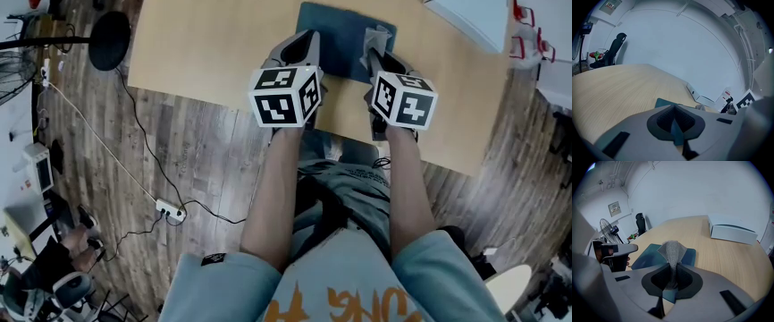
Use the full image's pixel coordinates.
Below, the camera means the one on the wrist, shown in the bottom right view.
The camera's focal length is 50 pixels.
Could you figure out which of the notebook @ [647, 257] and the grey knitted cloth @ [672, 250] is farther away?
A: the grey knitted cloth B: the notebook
B

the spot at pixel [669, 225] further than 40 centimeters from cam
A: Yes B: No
A

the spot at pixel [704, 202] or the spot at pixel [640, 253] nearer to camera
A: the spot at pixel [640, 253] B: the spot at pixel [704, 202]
A

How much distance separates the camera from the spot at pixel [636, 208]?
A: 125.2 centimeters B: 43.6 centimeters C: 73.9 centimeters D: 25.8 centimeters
A

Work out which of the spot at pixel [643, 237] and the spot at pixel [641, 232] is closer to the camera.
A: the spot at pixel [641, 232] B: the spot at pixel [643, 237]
B

